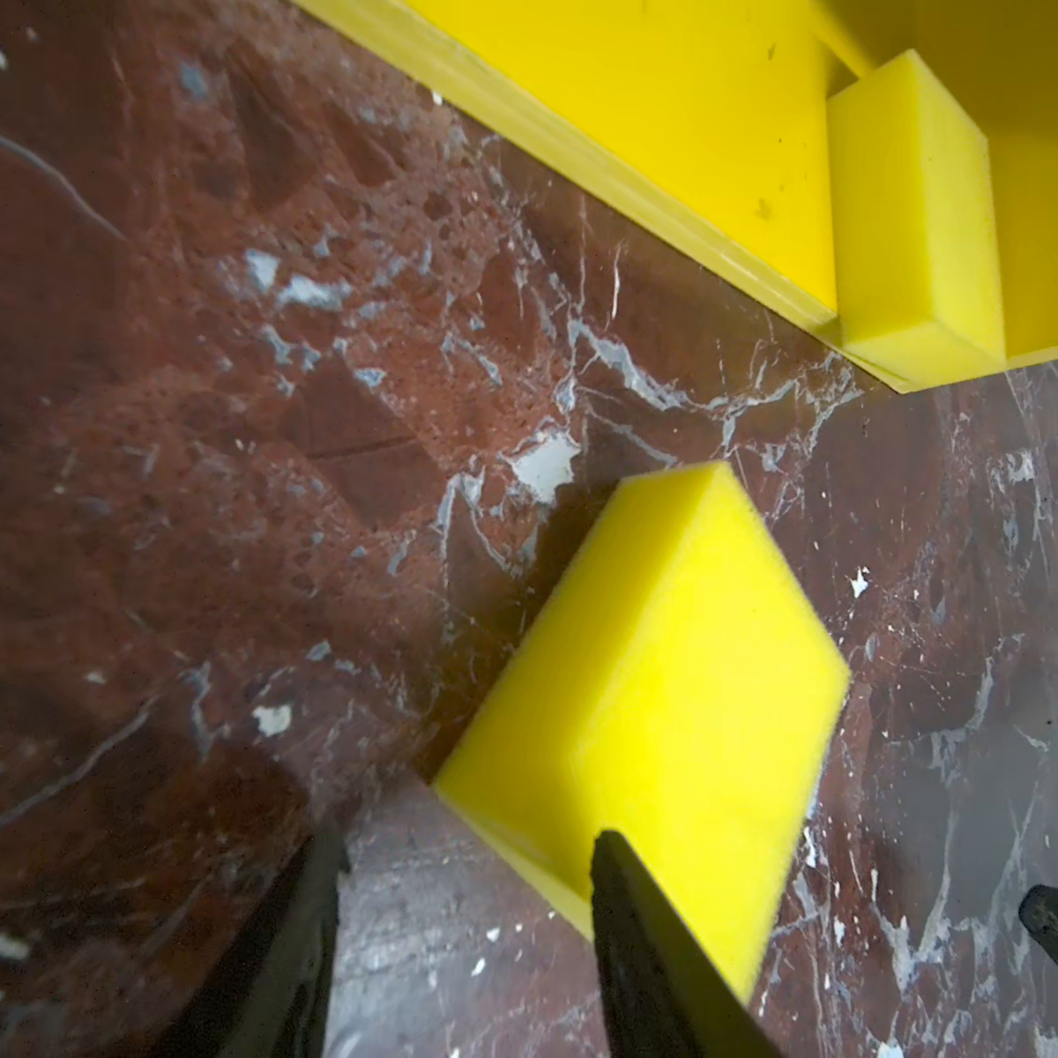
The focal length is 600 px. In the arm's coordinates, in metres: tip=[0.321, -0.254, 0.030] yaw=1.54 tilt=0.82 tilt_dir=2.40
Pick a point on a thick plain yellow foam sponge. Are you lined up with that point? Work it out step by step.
Thick plain yellow foam sponge: at (659, 714)
Going straight down, the gripper lands at: (395, 829)
Gap right in the picture ≈ 0.038 m
Gap up in the picture ≈ 0.020 m
Picture right, in the arm's axes = (cos(yaw), sin(yaw)) = (cos(1.54), sin(1.54)) = (0.031, 1.000)
Picture up, in the arm's axes = (-sin(yaw), cos(yaw)) = (-1.000, 0.031)
Move = gap right * picture right + gap up * picture up = 0.038 * (0.031, 1.000) + 0.020 * (-1.000, 0.031) = (-0.019, 0.039) m
New position = tip + move = (0.321, -0.254) + (-0.019, 0.039) = (0.302, -0.215) m
Length of the move = sqrt((-0.019)^2 + 0.039^2) = 0.043 m
Lined up (within 0.02 m)? 0.043 >= 0.02, so no
